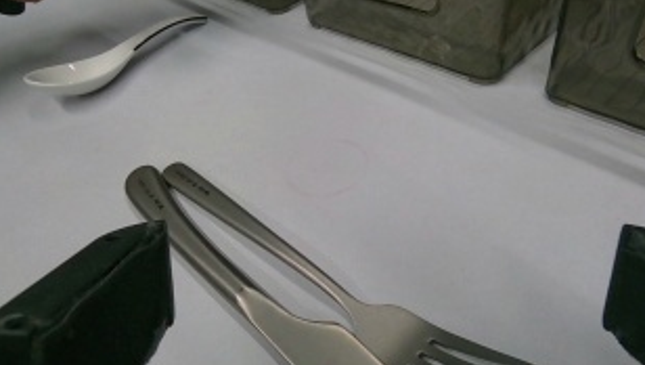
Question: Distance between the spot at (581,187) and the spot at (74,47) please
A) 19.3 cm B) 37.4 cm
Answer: B

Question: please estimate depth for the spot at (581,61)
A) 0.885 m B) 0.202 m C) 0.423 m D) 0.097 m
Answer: B

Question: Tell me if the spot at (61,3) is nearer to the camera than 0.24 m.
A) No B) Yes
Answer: A

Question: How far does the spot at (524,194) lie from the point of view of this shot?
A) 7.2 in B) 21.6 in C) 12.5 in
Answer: A

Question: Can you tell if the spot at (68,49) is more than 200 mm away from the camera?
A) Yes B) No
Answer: A

